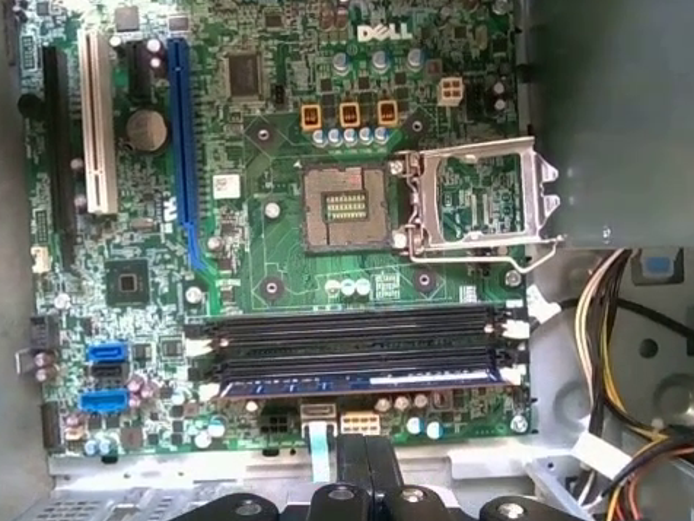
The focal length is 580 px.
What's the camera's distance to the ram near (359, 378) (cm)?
27.0 cm
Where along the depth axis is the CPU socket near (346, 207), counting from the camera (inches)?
11.2 in
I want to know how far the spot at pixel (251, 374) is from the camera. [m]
0.281 m
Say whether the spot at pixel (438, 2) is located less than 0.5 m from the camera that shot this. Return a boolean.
True
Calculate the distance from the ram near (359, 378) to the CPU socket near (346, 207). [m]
0.082 m
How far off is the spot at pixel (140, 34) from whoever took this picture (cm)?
28.1 cm
